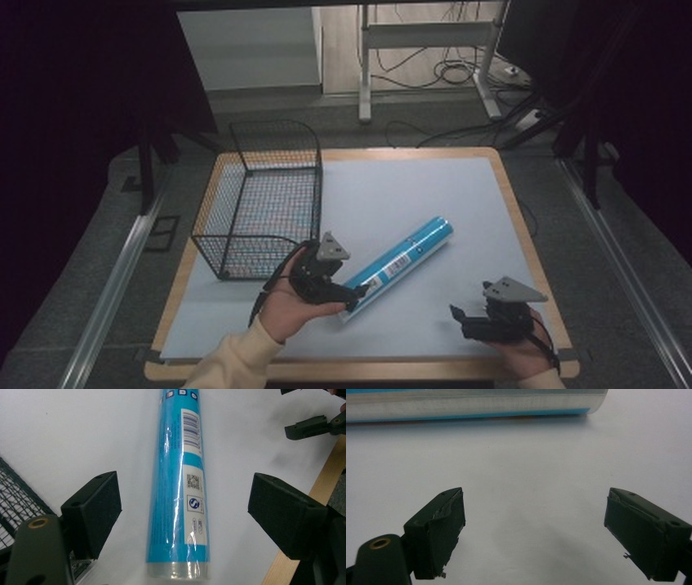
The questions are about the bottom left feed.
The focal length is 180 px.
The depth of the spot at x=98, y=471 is 23 cm.
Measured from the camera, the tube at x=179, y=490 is 17 cm away.
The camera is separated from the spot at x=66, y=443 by 25 cm.
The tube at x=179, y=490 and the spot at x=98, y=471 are 13 cm apart.
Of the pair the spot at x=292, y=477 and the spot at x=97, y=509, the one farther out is the spot at x=292, y=477.
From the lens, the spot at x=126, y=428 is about 26 cm away.
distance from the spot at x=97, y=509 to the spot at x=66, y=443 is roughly 22 cm
